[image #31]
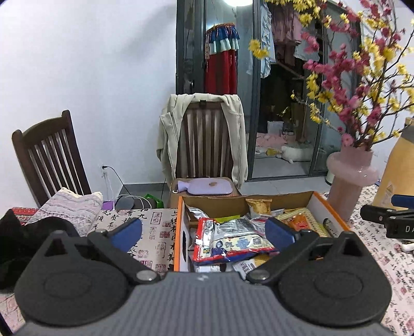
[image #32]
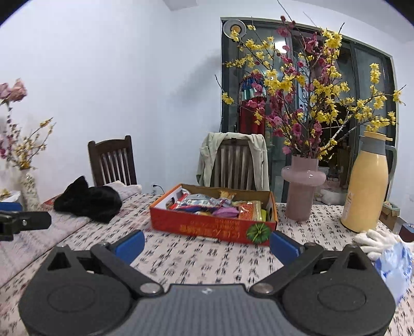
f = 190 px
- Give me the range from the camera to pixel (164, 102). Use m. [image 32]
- That's 1.808 metres.
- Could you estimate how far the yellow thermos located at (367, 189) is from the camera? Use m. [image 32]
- It's roughly 0.414 metres from the lens.
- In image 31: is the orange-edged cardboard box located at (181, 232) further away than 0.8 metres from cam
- nope
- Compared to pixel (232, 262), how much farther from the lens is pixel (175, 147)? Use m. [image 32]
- It's 1.571 metres farther away.
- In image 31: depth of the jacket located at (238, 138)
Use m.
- Close to 1.126 metres.
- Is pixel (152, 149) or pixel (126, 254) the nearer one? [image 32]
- Pixel (126, 254), I think.
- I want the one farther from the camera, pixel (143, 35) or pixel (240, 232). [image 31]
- I think pixel (143, 35).
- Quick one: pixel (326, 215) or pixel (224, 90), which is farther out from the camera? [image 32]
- It would be pixel (224, 90).
